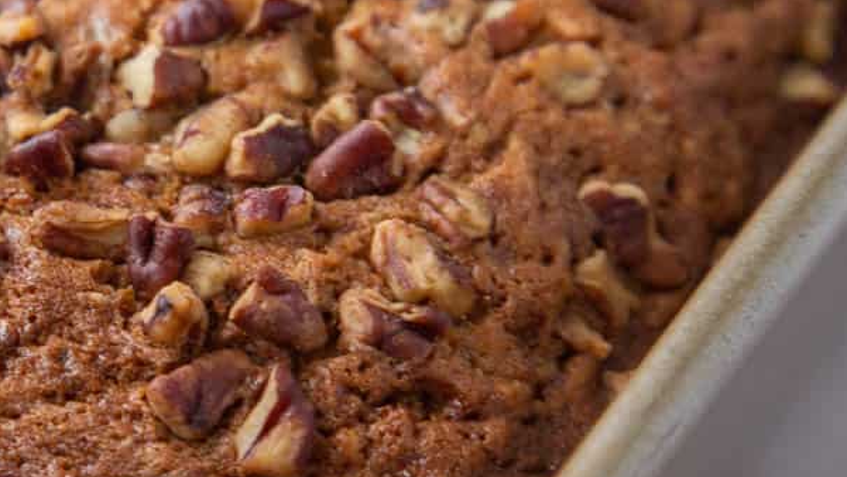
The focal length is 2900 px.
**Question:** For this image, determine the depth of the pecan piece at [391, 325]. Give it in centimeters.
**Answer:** 23.9 centimeters

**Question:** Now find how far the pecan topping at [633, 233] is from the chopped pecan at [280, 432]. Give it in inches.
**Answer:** 1.6 inches

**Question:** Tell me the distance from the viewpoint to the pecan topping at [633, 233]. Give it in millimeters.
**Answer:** 254 millimeters

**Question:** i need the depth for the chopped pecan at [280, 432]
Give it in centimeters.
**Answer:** 23.4 centimeters

